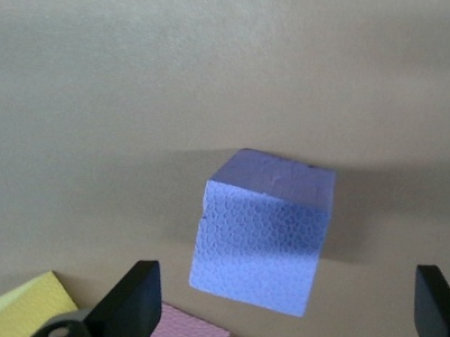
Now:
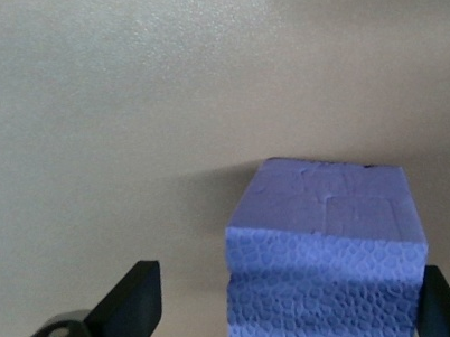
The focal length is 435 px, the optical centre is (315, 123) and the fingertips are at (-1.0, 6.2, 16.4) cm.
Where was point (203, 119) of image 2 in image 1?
[201, 112]
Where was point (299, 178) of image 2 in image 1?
[261, 164]
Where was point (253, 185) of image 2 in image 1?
[229, 161]
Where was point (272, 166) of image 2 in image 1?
[244, 153]
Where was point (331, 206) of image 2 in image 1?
[278, 183]
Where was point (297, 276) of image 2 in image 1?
[246, 220]
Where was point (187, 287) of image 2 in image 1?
[164, 235]
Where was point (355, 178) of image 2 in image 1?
[299, 171]
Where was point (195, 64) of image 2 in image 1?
[202, 73]
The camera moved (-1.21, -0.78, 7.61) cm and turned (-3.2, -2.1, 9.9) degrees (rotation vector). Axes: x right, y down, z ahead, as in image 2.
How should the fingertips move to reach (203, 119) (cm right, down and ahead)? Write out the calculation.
In image 1: (201, 112)
Lens distortion: small, but there's too little parallax to triangulate reliably
Depth ≈ 18.2 cm
Right of the camera = (x - centre x) * depth / focal length = (203 - 315) * 18.2 / 435 = -4.7 cm
Down from the camera = (y - centre y) * depth / focal length = (119 - 123) * 18.2 / 435 = -0.2 cm
Offset = (right, down, depth) - fingertips = (-4.7, -0.2, 18.2) - (-1.0, 6.2, 16.4) = (-3.7, -6.4, 1.8) cm
Would closing now pinch that exact spot? no
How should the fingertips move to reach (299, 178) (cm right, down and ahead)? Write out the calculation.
In image 1: (261, 164)
Lens distortion: small
Corrected for the turn = (261, 164) rotated by (3.2, 2.1, -9.9) degrees = (283, 147)
Disparity in y = 147 - 178 = -31 px
Pixels from centre = 147 - 123 = 24 px
Depth = (focal length * move down - pixels from centre * move ahead) / disparity = (435 * (-0.78) - 24 * 7.61) / (-31) = (-339.3 - 182.64) / (-31) = -521.94 / (-31) = 16.8 cm
Right of the camera = (x - centre x) * depth / focal length = (299 - 315) * 16.8 / 435 = -0.6 cm
Down from the camera = (y - centre y) * depth / focal length = (178 - 123) * 16.8 / 435 = 2.1 cm
Offset = (right, down, depth) - fingertips = (-0.6, 2.1, 16.8) - (-1.0, 6.2, 16.4) = (0.4, -4.1, 0.4) cm
Would closing now pinch that exact spot? no
